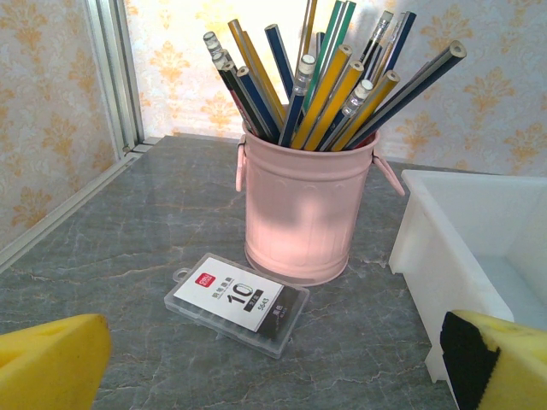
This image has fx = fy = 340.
Camera distance of the case located at x=237, y=302?
Answer: 231 millimetres
Which one is more distant from the lens: pixel x=182, y=349 or pixel x=406, y=222?
Answer: pixel x=406, y=222
I want to know how far the pencil cup located at x=308, y=214 is from the camera.
Answer: 227 millimetres
In this picture, how far from the camera is pixel x=485, y=32?
Answer: 392 millimetres
Could you work out the distance between pixel x=406, y=222 and the case located at x=237, y=302?
Answer: 137 millimetres
For this image, determine the depth of pixel x=99, y=356.
Answer: 91 millimetres
